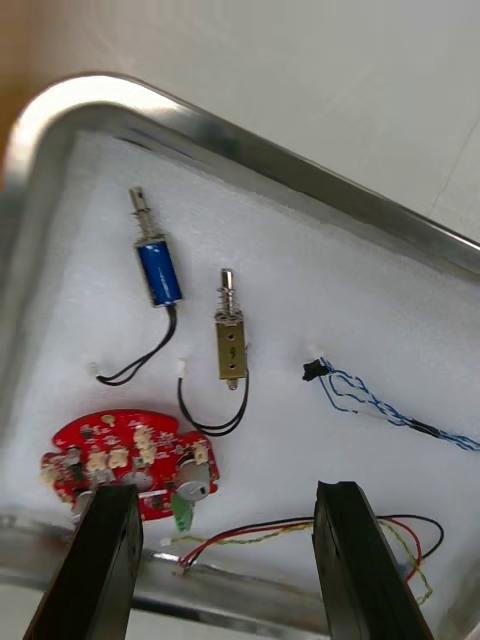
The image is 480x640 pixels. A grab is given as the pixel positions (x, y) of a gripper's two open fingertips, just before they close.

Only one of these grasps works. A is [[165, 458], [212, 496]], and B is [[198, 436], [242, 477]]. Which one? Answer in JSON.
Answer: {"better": "A", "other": "slips"}

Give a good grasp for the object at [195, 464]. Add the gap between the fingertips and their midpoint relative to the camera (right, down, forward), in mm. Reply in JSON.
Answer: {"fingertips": [[155, 472], [234, 471]], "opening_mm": 42, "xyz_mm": [-19, 87, 210]}

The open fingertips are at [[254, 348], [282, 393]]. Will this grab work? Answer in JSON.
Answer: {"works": false, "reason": "misses"}

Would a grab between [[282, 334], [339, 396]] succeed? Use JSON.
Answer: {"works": true}

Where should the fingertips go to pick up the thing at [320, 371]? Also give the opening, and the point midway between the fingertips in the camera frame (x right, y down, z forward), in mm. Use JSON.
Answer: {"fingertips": [[296, 345], [326, 387]], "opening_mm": 31, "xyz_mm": [43, 30, 210]}

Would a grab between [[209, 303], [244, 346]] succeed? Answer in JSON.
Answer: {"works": false, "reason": "finger_hits_object"}

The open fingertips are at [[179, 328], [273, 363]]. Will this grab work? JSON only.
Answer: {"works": true}

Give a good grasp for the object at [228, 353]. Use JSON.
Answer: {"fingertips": [[194, 349], [263, 345]]}

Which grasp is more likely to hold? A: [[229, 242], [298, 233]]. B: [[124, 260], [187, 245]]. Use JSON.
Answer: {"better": "B", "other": "misses"}

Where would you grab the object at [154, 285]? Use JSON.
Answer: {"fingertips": [[120, 279], [204, 275]]}

